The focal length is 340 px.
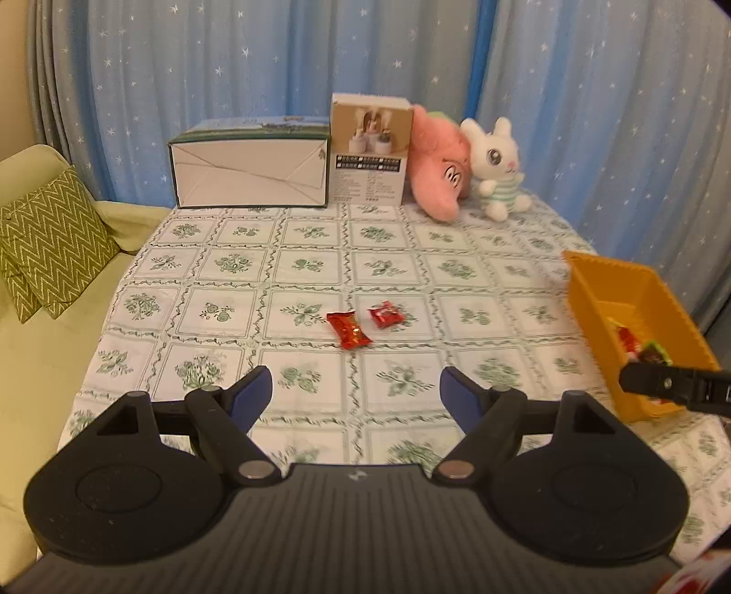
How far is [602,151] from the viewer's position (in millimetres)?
694

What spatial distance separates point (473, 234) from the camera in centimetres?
54.2

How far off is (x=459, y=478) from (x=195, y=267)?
436 millimetres

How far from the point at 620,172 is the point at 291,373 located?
96.9 cm

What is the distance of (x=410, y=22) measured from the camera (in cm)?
59.4

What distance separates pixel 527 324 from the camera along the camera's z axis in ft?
1.271

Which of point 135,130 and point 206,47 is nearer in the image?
point 206,47

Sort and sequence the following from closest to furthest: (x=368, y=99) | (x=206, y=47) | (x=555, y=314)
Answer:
1. (x=555, y=314)
2. (x=368, y=99)
3. (x=206, y=47)

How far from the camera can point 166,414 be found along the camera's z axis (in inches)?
3.26

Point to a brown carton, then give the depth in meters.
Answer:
[370, 146], 0.530 meters

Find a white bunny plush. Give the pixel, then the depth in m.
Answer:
(497, 168), 0.539 m

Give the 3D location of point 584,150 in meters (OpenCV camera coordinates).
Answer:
(0.610, -0.372, 0.712)

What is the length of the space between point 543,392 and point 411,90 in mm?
688

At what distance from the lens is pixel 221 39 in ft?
2.152

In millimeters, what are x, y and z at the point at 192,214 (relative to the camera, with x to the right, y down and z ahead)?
(-283, -129, 530)

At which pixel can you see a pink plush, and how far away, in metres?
(438, 165), 0.564 metres

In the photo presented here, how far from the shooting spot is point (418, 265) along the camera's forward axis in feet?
1.503

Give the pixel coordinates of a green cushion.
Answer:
[50, 241]

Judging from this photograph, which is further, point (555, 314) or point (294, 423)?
point (555, 314)

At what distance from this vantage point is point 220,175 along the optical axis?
51.5cm

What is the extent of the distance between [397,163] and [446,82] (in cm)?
27.7

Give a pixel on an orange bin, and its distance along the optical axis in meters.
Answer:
(589, 301), 0.342 meters
